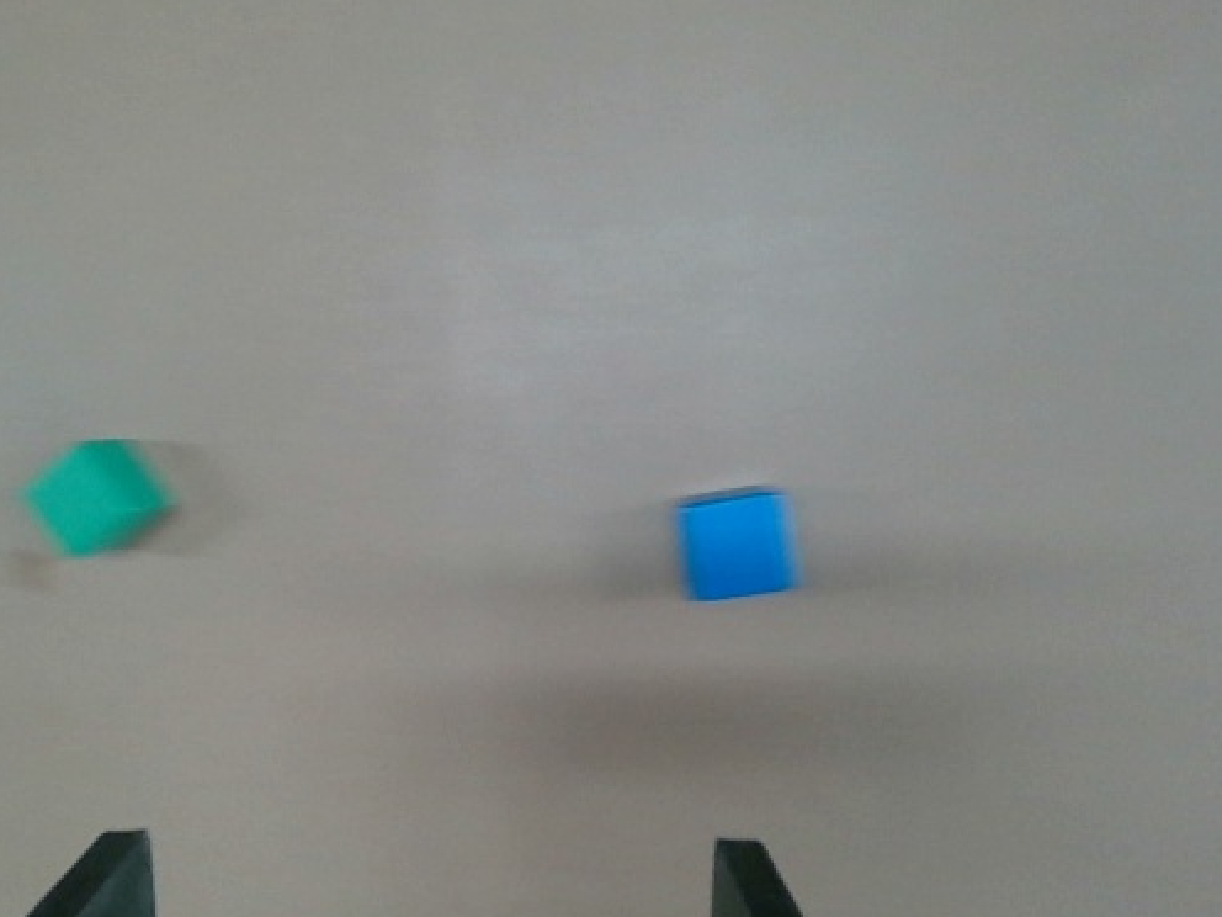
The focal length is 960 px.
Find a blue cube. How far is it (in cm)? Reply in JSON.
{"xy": [735, 533], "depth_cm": 47.1}
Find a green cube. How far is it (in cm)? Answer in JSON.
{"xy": [99, 496], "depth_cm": 52.8}
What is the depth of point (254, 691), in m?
0.579
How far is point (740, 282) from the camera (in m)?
0.501
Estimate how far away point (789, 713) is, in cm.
52.4
